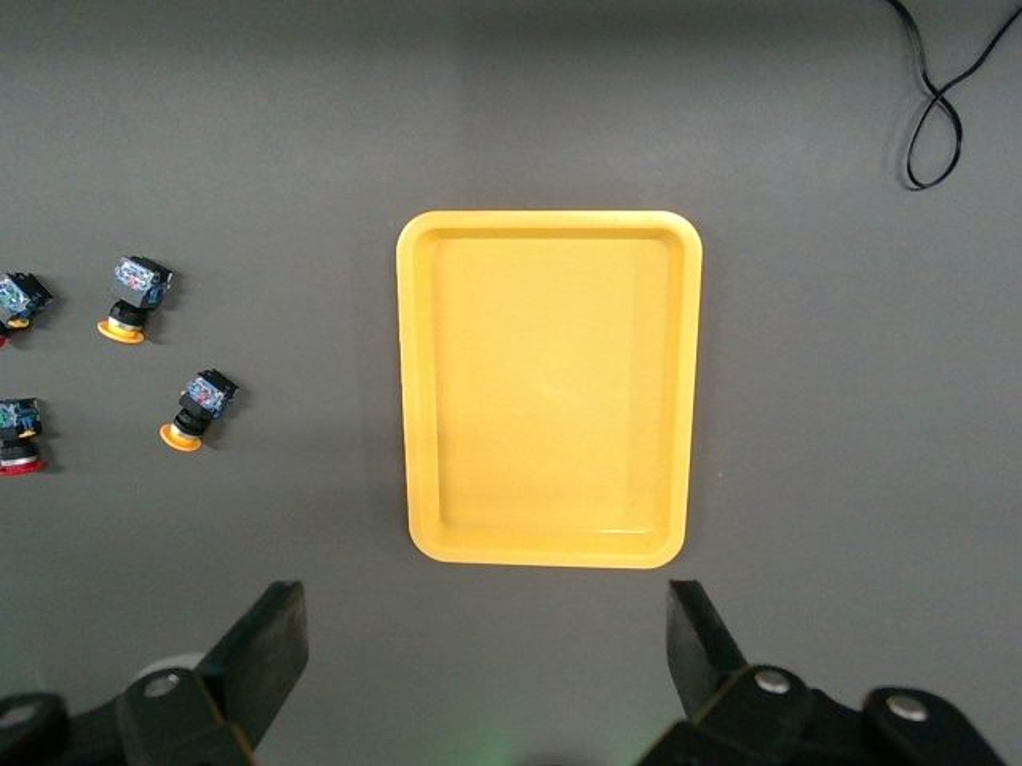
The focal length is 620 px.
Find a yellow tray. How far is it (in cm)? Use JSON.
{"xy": [551, 323], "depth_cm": 57.5}
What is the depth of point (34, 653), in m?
0.71
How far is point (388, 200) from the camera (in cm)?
56.6
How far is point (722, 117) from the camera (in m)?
0.53
